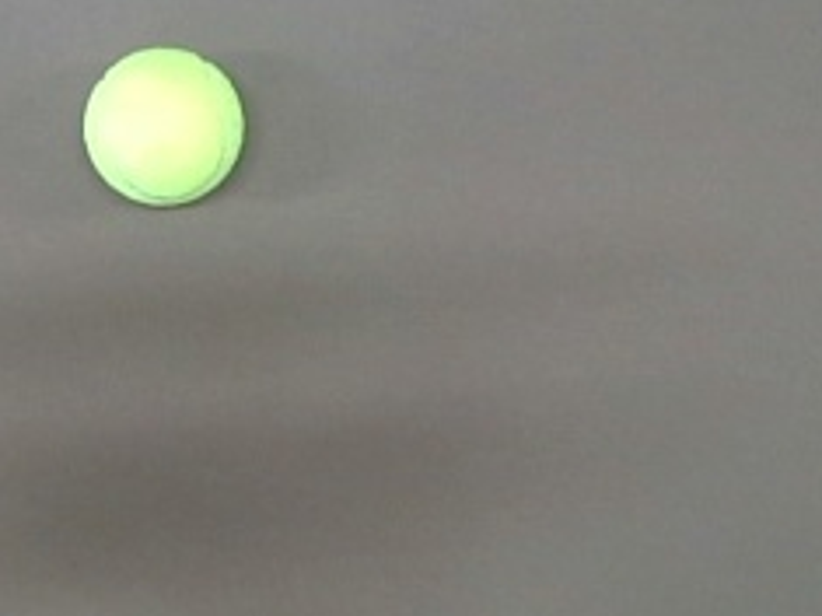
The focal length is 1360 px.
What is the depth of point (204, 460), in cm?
62.4
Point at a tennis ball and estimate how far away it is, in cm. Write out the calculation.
Pixel: (169, 127)
Opposite edges: (82, 127), (246, 127)
Size in the image = 246 - 82 = 164 px
Physical size: about 6.8 cm
Distance = focal length * physical size / size in the image = 1360 * 6.8 / 164 = 56.4 cm
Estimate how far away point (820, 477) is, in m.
0.63
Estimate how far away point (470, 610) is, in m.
0.64
